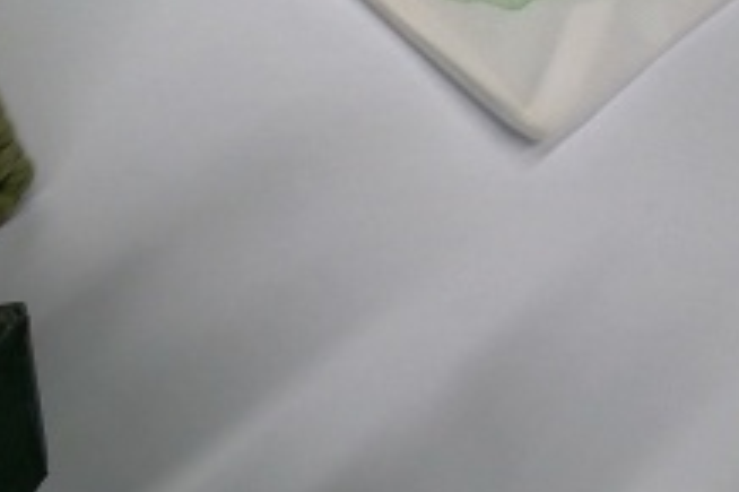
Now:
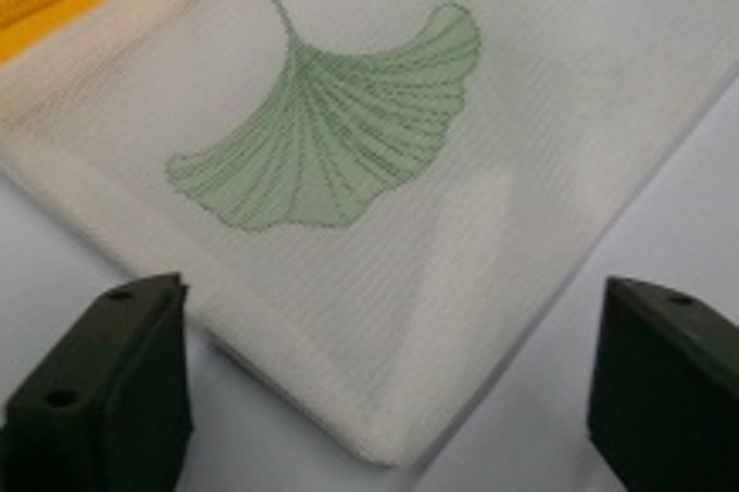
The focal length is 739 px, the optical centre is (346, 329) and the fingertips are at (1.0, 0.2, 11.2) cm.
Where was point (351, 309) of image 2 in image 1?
[514, 54]
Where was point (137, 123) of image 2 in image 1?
out of view
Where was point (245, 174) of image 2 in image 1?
out of view
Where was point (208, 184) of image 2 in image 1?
out of view
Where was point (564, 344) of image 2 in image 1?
[640, 106]
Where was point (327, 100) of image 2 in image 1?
out of view
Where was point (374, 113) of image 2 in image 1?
out of view
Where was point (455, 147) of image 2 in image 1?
out of view
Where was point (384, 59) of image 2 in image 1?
out of view
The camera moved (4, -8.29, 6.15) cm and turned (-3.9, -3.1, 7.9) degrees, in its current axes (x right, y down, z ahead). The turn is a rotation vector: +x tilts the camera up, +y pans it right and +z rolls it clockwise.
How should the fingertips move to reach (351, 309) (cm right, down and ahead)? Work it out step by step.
Match in image 1: (514, 54)
Lens distortion: small
Without the rotation = (514, 54) rotated by (3.9, 3.1, -7.9) degrees = (517, -33)
Disparity in y = -33 - 309 = -342 px
Pixels from centre = -33 - 329 = -362 px
Depth = (focal length * move down - pixels from centre * move ahead) / disparity = (739 * (-8.29) - (-362) * 6.15) / (-342) = (-6126.31 - (-2226.3)) / (-342) = -3900.01 / (-342) = 11.4 cm
Right of the camera = (x - centre x) * depth / focal length = (351 - 346) * 11.4 / 739 = 0.1 cm
Down from the camera = (y - centre y) * depth / focal length = (309 - 329) * 11.4 / 739 = -0.3 cm
Offset = (right, down, depth) - fingertips = (0.1, -0.3, 11.4) - (1.0, 0.2, 11.2) = (-0.9, -0.5, 0.2) cm
Between the fingers? yes
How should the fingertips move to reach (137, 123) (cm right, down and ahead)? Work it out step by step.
Match in image 1: out of view, so can't triangulate
Depth by eye: about 11.9 cm
Right of the camera = (x - centre x) * depth / focal length = (137 - 346) * 11.9 / 739 = -3.4 cm
Down from the camera = (y - centre y) * depth / focal length = (123 - 329) * 11.9 / 739 = -3.3 cm
Offset = (right, down, depth) - fingertips = (-3.4, -3.3, 11.9) - (1.0, 0.2, 11.2) = (-4.4, -3.5, 0.7) cm
Between the fingers? no
